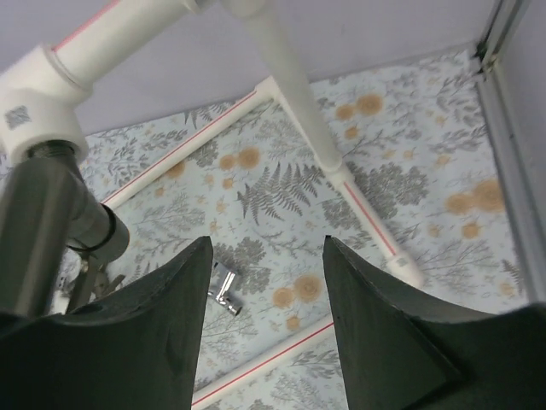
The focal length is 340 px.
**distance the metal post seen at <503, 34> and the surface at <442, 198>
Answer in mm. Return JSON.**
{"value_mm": 256}

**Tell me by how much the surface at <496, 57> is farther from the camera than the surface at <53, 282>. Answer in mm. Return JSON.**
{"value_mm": 389}

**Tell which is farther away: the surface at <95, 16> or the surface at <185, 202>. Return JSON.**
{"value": "surface at <185, 202>"}

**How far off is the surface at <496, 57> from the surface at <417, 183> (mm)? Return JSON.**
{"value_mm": 240}

